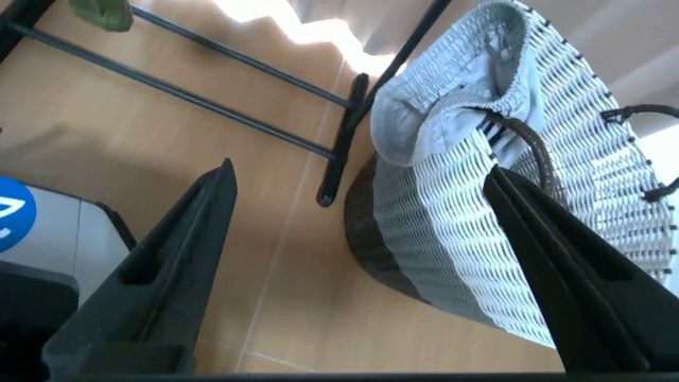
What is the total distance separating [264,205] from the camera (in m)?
0.752

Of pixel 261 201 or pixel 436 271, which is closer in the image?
pixel 436 271

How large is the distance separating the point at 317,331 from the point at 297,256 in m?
0.162

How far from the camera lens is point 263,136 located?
2.577ft

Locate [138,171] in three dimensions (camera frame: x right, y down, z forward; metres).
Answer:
(-0.400, -0.046, 0.688)

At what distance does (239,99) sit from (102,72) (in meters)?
0.277

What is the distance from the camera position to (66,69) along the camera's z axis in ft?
2.234

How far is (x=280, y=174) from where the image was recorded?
779 mm

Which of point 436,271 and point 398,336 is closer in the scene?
point 436,271

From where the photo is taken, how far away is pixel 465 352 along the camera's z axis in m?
0.818

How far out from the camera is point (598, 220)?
22.48 inches

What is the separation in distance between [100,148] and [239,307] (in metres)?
0.418

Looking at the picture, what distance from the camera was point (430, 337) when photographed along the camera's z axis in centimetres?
80.1

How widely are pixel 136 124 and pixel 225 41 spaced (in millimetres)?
279

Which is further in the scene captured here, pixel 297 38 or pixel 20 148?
pixel 297 38

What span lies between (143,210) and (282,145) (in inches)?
12.47

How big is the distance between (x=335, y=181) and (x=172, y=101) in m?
0.396

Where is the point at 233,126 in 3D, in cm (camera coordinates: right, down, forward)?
(-23.2, -15.0, 76.8)

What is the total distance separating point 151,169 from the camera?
27.40 inches

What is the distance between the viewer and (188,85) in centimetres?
75.4

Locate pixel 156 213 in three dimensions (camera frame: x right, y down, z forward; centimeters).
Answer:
(-36.2, 4.0, 68.4)
